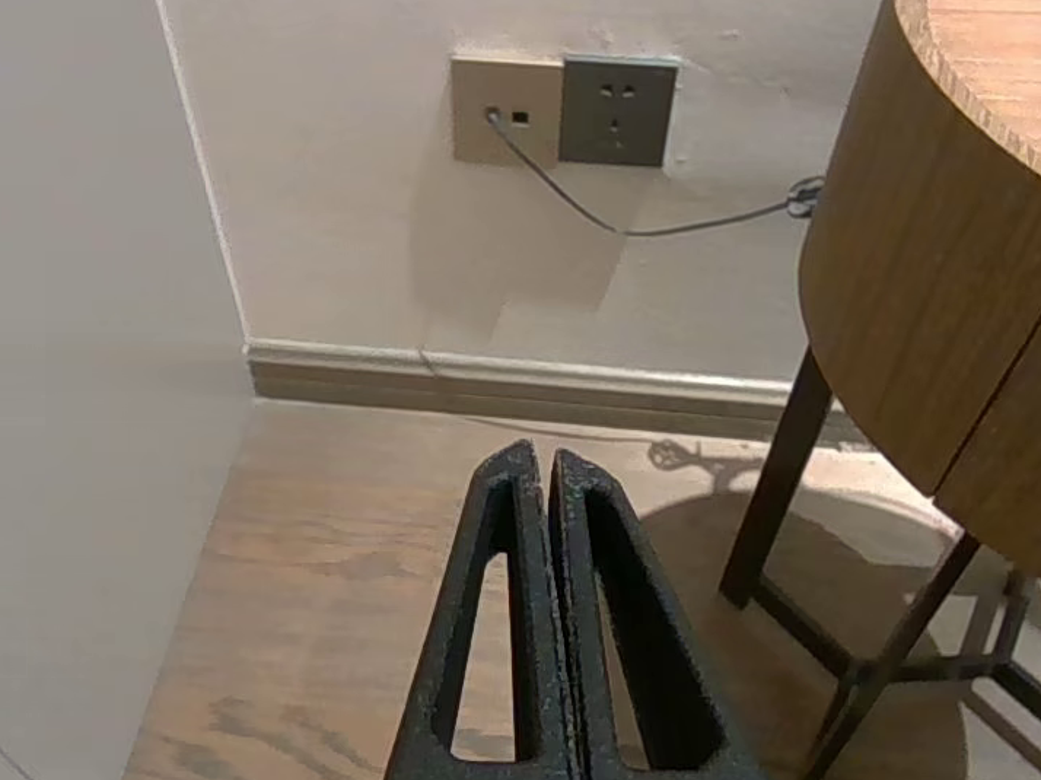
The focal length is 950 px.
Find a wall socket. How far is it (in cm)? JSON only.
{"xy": [618, 110], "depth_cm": 76.2}
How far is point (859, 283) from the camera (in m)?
0.41
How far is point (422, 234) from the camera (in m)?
0.89
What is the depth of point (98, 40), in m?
0.68
